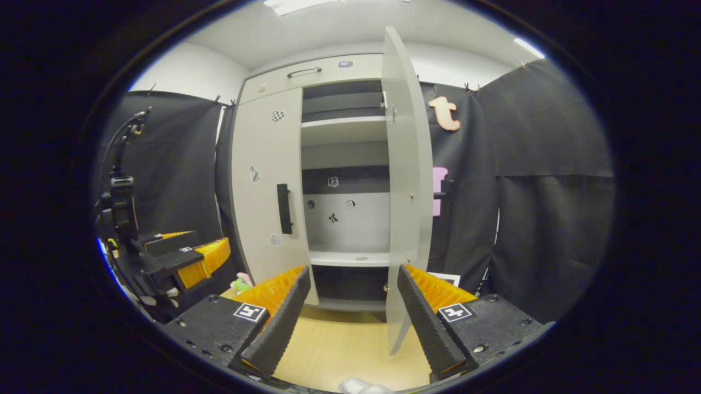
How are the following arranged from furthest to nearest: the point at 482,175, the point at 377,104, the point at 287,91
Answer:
1. the point at 482,175
2. the point at 377,104
3. the point at 287,91

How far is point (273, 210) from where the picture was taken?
0.676ft

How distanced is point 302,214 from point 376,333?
37.9cm

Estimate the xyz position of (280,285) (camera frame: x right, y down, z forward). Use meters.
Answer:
(-0.048, 0.064, 0.098)

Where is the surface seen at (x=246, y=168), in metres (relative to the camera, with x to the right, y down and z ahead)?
(-0.142, -0.050, 0.202)

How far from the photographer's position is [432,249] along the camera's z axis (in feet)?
1.449

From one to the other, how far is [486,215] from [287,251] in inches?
20.46

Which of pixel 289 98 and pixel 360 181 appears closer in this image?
pixel 289 98

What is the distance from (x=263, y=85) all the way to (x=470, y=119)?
523mm

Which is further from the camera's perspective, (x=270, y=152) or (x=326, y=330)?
(x=326, y=330)

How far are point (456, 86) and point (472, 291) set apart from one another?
806 mm

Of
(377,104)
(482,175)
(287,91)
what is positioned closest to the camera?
(287,91)

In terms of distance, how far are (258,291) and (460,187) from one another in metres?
0.490

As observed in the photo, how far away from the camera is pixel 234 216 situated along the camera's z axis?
21.3 cm

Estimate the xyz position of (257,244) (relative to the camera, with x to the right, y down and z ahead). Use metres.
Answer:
(-0.135, 0.070, 0.219)

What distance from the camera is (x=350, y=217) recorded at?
13.45 inches

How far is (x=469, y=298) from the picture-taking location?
0.068 m

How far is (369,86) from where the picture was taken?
194 mm

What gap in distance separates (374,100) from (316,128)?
14.0 cm

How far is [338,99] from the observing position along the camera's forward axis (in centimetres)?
26.3

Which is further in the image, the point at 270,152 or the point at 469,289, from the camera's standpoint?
the point at 469,289

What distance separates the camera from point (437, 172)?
0.407 meters

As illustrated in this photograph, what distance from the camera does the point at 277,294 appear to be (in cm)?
8.6
